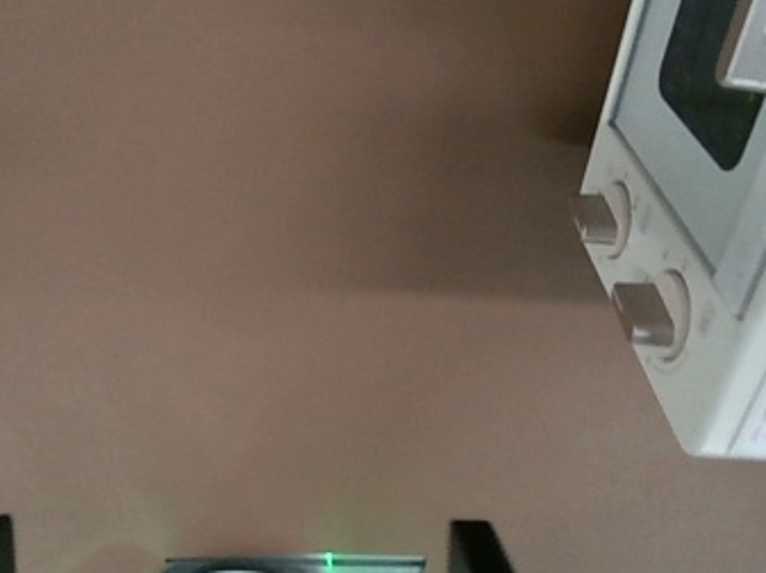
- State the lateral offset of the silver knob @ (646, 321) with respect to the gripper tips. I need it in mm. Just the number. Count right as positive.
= +146
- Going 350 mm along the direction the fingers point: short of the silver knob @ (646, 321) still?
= No.
